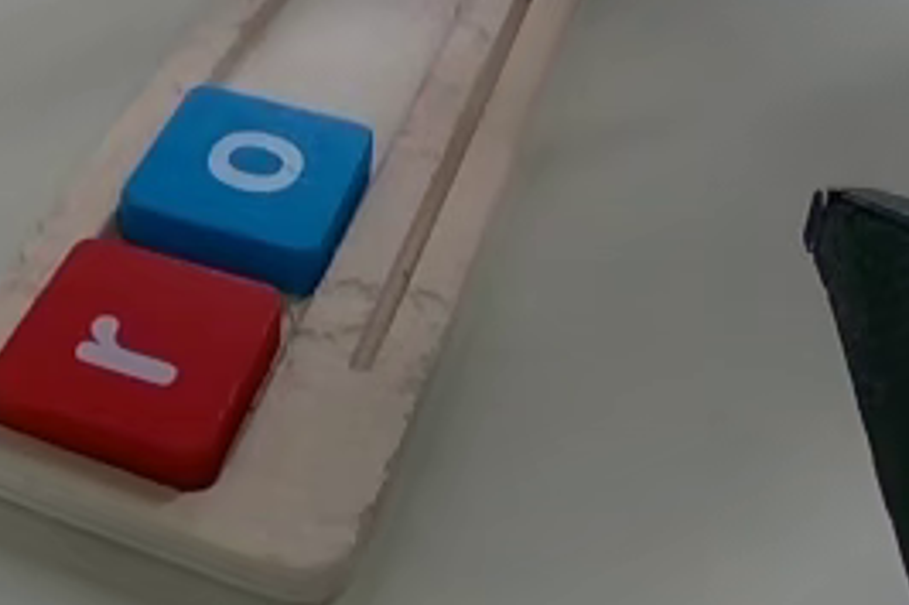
Prompt: I'd like to know the width of the red tile at column 134, row 367.
[A] 0.034m
[B] 0.020m
[C] 0.012m
Response: A

Prompt: How far off is the red tile at column 134, row 367 from whoever took this picture?
[A] 0.257m
[B] 0.182m
Response: B

